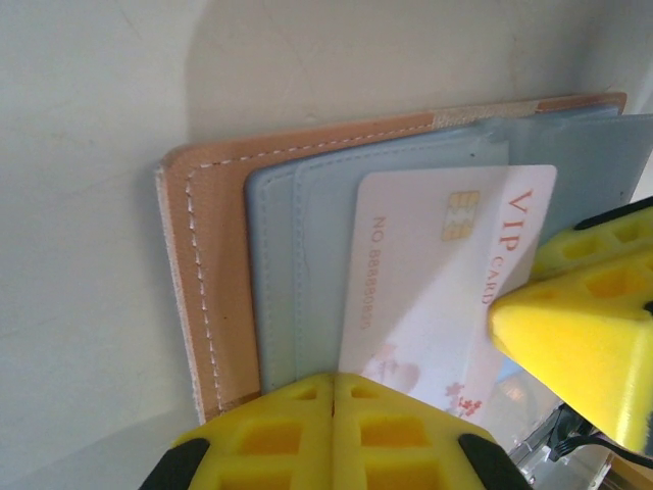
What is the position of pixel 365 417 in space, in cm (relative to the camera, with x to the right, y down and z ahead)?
(0.7, 3.1, 7.1)

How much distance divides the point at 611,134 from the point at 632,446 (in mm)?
89

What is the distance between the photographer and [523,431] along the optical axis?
0.871 feet

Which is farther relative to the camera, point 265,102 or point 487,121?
point 487,121

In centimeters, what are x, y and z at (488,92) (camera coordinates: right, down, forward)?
(4.0, -3.8, 9.9)

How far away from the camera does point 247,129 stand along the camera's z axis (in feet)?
0.21

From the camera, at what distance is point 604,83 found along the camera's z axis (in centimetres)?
13.5

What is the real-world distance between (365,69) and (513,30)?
47mm

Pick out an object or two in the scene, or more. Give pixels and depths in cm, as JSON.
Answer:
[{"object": "card holder", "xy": [199, 286], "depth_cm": 6.6}, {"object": "VIP card", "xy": [429, 265], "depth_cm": 9.4}, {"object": "table", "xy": [92, 121], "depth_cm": 5.2}]

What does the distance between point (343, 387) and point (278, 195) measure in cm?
4.2

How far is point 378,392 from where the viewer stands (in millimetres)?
80

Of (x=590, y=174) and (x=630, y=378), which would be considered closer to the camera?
(x=630, y=378)

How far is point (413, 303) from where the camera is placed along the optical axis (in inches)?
3.82

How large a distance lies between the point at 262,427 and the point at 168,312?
0.086 ft

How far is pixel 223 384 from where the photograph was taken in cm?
7.8

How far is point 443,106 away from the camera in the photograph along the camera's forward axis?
0.09 metres

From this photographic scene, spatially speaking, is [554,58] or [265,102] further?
[554,58]

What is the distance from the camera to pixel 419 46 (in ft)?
0.26
